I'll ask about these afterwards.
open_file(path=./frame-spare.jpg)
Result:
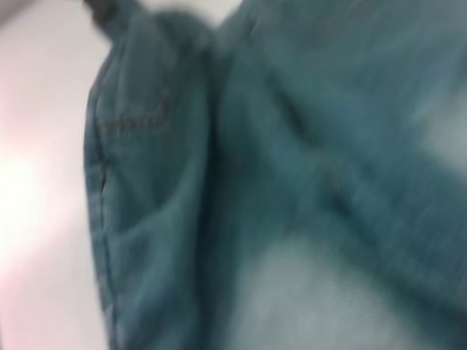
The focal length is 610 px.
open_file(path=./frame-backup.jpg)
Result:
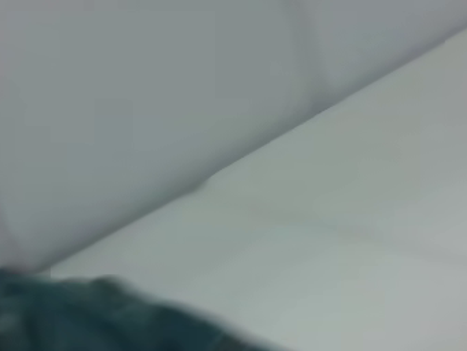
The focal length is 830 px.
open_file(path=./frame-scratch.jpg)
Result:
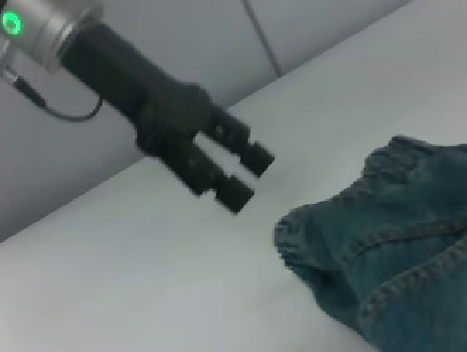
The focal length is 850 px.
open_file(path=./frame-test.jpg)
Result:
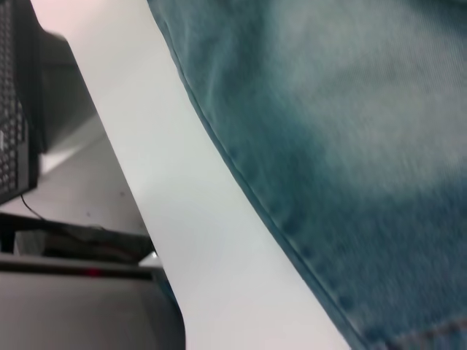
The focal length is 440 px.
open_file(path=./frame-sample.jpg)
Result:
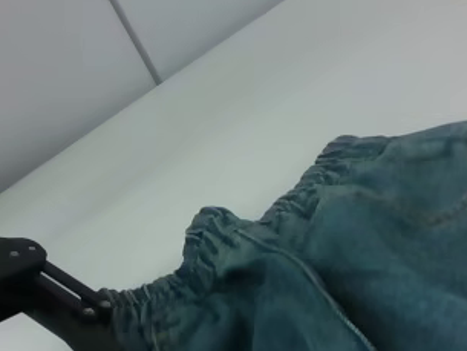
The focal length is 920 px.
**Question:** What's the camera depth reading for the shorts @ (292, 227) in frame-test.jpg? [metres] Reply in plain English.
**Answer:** I'd estimate 0.26 metres.

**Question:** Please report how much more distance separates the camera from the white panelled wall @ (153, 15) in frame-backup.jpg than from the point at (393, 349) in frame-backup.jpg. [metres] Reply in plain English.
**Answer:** I'd say 0.30 metres.

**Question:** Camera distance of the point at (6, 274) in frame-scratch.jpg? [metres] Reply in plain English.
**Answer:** That's 0.79 metres.

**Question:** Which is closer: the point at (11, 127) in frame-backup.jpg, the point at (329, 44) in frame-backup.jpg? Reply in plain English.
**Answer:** It looks like the point at (11, 127) in frame-backup.jpg is nearer.

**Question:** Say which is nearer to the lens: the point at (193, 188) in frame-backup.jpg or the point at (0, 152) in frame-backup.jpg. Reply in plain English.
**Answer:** It looks like the point at (0, 152) in frame-backup.jpg is nearer.

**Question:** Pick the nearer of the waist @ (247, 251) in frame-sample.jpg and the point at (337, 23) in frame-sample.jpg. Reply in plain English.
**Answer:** The waist @ (247, 251) in frame-sample.jpg is closest.

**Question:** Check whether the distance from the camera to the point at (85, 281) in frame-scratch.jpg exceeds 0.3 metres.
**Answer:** yes

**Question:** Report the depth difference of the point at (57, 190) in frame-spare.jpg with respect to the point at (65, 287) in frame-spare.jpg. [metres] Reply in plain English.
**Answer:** By about 0.09 metres.

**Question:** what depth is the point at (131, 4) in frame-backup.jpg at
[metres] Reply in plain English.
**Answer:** 0.79 metres from the camera.

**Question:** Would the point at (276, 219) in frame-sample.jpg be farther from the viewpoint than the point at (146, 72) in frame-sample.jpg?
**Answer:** no

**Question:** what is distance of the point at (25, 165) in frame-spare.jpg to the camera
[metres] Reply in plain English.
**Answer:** Depth: 0.62 metres.

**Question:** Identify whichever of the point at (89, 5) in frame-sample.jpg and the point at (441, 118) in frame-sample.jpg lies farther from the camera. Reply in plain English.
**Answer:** The point at (89, 5) in frame-sample.jpg is deeper.

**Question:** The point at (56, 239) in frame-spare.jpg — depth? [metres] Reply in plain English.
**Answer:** I'd say 0.51 metres.

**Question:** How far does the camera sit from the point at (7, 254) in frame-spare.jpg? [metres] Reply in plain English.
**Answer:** 0.53 metres or so.

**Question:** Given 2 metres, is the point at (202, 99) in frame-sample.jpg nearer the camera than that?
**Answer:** yes

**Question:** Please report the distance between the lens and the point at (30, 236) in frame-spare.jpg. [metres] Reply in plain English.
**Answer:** Somewhere near 0.54 metres.

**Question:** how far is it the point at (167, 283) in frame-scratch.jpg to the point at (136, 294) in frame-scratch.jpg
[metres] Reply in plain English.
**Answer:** They're about 0.03 metres apart.

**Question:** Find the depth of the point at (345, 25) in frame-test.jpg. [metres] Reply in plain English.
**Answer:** Maybe 0.28 metres.

